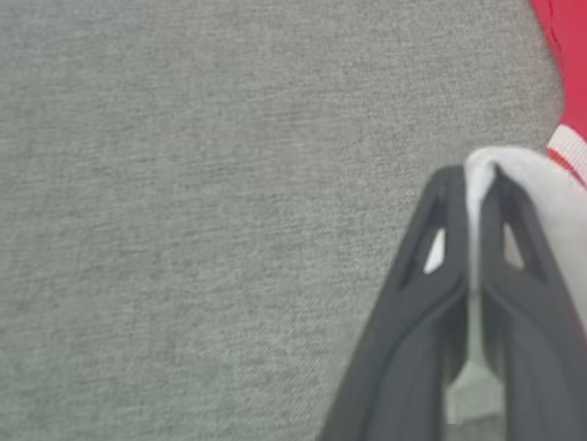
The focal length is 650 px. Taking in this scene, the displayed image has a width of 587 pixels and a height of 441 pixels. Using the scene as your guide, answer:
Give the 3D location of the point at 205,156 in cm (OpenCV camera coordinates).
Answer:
(-2.5, -2.0, 21.2)

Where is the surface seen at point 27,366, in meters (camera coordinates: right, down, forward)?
(-0.063, 0.035, 0.192)

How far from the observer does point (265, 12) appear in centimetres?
24.0

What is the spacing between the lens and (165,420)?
0.178 metres

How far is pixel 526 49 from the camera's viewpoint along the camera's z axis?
0.208 m

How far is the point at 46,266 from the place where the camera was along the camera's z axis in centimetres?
20.4

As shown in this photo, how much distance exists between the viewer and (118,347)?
189mm

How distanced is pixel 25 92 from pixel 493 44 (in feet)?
0.503

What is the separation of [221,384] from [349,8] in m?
0.133

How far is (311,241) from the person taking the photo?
0.190 meters

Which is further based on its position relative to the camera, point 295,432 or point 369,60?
point 369,60

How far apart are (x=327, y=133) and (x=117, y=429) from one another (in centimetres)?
9.5

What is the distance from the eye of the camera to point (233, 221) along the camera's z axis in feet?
0.652

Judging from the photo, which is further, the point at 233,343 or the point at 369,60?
the point at 369,60

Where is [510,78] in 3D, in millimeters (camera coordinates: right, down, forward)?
(69, -46, 203)

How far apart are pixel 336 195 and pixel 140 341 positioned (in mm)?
62

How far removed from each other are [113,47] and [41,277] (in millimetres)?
85

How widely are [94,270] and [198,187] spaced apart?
0.112 ft

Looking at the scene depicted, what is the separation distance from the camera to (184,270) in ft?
0.639

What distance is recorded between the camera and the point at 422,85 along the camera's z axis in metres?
0.209
